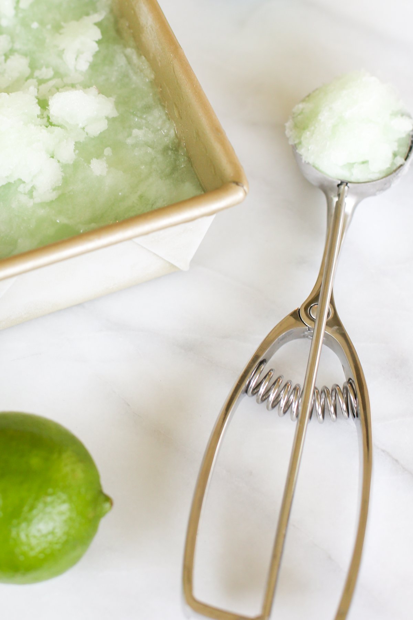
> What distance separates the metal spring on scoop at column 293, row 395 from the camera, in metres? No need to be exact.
It's roughly 0.27 m from the lens.
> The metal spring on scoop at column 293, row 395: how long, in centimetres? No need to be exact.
Maybe 3 cm.
